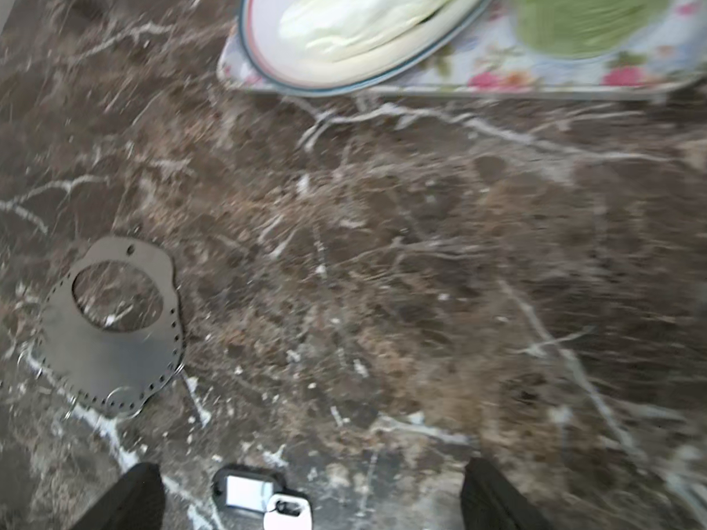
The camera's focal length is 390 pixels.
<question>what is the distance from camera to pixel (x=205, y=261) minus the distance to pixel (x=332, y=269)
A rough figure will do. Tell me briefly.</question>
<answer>How much farther pixel (x=205, y=261) is than pixel (x=332, y=269) from the camera: 4 centimeters.</answer>
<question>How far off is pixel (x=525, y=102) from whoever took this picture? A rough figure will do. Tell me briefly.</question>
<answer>Looking through the camera, pixel (x=525, y=102) is about 22 centimeters away.</answer>
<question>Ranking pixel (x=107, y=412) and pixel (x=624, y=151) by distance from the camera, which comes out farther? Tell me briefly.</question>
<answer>Seen from the camera, of pixel (x=107, y=412) and pixel (x=624, y=151) the further one is pixel (x=107, y=412).</answer>
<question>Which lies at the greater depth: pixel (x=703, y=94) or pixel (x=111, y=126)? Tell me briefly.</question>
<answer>Seen from the camera, of pixel (x=703, y=94) and pixel (x=111, y=126) the further one is pixel (x=111, y=126).</answer>
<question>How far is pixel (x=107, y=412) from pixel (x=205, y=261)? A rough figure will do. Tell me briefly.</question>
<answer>distance from pixel (x=107, y=412) to pixel (x=205, y=261) is roughly 12 centimeters</answer>
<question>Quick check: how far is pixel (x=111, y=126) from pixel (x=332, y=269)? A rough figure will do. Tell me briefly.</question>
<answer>Between pixel (x=111, y=126) and pixel (x=332, y=269), the distance is 28 centimeters.</answer>
